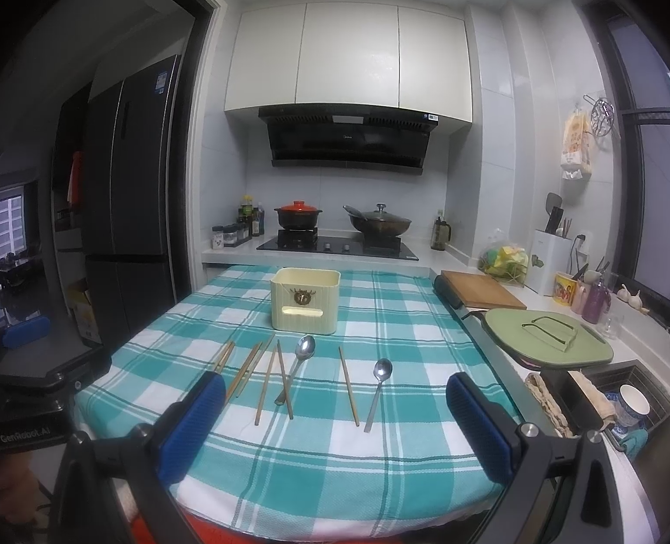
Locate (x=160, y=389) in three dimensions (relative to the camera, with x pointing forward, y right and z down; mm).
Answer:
(372, -316, 204)

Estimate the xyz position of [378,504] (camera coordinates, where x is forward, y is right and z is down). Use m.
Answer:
(0.224, 0.052, 0.272)

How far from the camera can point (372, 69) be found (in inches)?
40.00

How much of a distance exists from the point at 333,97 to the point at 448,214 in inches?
35.95

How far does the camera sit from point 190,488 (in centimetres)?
20.9

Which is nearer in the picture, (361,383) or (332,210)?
(361,383)

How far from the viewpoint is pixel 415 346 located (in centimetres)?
58.3

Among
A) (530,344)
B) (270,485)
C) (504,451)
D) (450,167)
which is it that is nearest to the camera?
(504,451)

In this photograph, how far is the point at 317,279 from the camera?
0.707 m

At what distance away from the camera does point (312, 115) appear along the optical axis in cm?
113.7

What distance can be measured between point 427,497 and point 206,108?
1438 mm

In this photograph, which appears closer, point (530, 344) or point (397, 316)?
point (530, 344)

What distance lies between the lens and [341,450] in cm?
30.6

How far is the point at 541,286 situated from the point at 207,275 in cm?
144.4

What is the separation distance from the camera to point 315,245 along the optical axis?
4.285ft

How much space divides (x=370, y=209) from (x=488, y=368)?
4.091 feet

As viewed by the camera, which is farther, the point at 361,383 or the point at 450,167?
the point at 450,167

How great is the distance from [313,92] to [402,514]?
4.742 ft

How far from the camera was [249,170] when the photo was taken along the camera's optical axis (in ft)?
5.106

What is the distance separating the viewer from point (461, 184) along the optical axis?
1256mm

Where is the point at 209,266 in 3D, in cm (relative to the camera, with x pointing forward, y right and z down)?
(114.8, -58.0, -3.2)

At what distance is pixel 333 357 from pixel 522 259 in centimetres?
85.1

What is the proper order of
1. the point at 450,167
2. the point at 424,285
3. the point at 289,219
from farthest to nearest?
the point at 450,167 > the point at 289,219 > the point at 424,285
